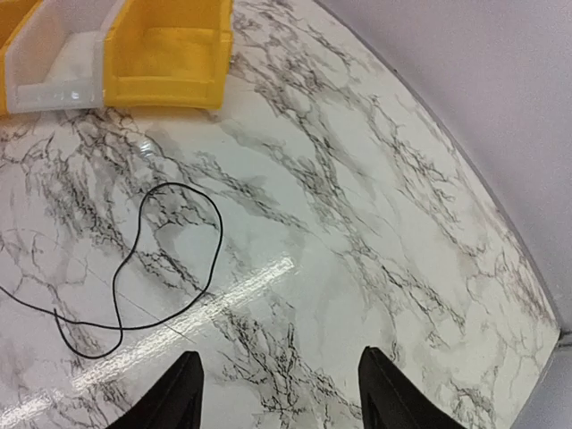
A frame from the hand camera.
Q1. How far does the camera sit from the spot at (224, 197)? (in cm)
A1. The spot at (224, 197) sits about 27.8 cm away.

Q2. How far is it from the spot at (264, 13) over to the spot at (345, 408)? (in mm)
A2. It's about 517 mm.

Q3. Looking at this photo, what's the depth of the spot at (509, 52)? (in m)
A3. Depth: 0.274 m.

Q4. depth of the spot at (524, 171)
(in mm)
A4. It's about 332 mm away.

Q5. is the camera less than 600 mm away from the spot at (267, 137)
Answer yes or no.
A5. yes

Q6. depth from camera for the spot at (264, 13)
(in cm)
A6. The depth is 40.9 cm.

